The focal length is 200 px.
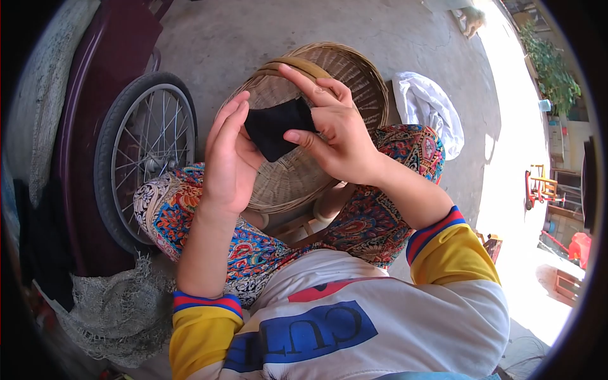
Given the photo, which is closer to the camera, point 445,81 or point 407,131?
point 407,131

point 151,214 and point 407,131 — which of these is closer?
point 151,214

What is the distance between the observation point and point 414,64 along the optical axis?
0.71 metres

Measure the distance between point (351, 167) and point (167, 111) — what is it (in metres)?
0.49

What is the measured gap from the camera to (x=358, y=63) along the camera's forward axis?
478mm

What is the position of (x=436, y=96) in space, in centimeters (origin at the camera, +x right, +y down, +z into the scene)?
(56.0, -36.9, 59.6)

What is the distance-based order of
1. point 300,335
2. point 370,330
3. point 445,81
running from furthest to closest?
point 445,81
point 300,335
point 370,330

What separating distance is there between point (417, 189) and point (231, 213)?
0.23 m

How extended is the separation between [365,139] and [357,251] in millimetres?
279

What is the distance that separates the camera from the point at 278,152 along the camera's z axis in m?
0.21

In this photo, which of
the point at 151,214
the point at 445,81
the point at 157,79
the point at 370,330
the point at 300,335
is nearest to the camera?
the point at 370,330

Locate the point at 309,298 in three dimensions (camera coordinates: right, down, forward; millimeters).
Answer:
(14, 177, 270)

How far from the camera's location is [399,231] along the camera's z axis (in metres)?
0.34

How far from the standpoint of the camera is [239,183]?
0.679 ft

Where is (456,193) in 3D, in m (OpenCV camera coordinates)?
(0.890, 0.045, 0.848)

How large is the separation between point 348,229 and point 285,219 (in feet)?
1.14

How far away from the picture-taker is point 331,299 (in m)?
0.25

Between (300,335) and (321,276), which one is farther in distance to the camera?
(321,276)

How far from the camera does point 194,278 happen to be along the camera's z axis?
224 mm

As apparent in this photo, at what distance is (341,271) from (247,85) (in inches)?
17.77

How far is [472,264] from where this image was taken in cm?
16.1

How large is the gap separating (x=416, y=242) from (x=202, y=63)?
0.89 m

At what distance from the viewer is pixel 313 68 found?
29.6 cm
